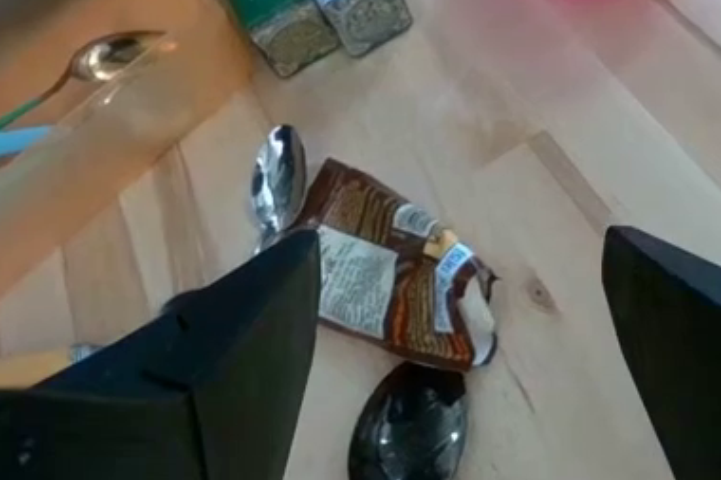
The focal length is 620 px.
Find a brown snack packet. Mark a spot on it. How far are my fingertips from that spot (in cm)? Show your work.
Where the fingertips would meet: pixel (476, 262), depth: about 10.9 cm
Brown snack packet: pixel (408, 281), depth: about 26.3 cm
Ahead = object depth - fingertip depth = 26.3 - 10.9 = 15.4 cm
Right of the fingertips: about -1.3 cm
Down from the fingertips: about 3.4 cm
Total distance = sqrt(ahead^2 + right^2 + down^2) = sqrt(15.4^2 + (-1.3)^2 + 3.4^2) = 15.8 cm
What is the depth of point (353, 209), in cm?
30.6
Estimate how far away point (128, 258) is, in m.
0.34
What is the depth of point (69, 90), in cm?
39.0
